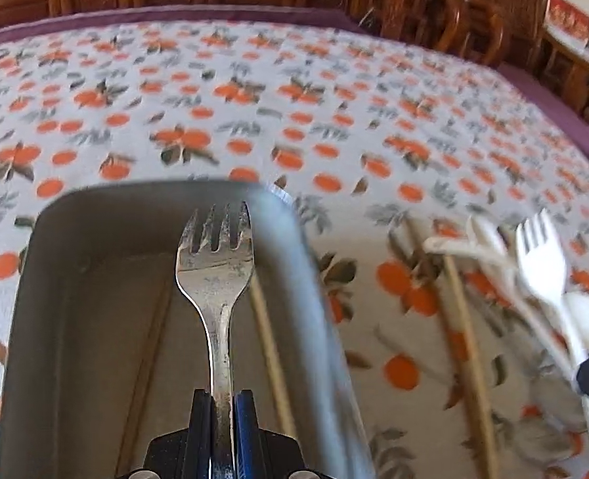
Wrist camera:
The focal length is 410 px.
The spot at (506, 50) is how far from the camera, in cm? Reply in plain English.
The distance from the camera to the spot at (506, 50) is 76.0 centimeters.
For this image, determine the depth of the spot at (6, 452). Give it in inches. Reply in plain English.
The range from the camera to the spot at (6, 452) is 3.5 inches.
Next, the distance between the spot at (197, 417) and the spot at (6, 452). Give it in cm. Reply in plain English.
Measured in 3D, the distance from the spot at (197, 417) to the spot at (6, 452) is 6.8 centimeters.
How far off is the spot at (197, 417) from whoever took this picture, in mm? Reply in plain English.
The spot at (197, 417) is at a depth of 96 millimeters.
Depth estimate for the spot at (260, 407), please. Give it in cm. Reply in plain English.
The spot at (260, 407) has a depth from the camera of 17.1 centimeters.
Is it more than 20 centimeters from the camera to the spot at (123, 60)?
yes
